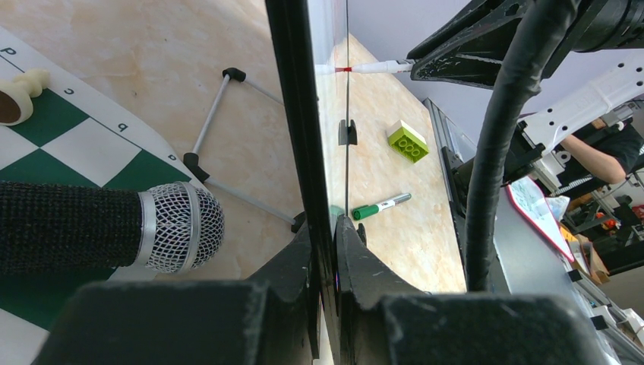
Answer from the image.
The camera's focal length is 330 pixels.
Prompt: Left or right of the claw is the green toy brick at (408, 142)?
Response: Right

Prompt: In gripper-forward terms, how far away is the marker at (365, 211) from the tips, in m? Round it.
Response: 0.13 metres

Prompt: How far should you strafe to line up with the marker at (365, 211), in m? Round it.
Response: Right 0.04 metres

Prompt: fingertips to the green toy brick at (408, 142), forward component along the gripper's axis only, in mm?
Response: 311 millimetres

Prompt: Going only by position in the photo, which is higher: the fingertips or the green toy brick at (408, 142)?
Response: The green toy brick at (408, 142)

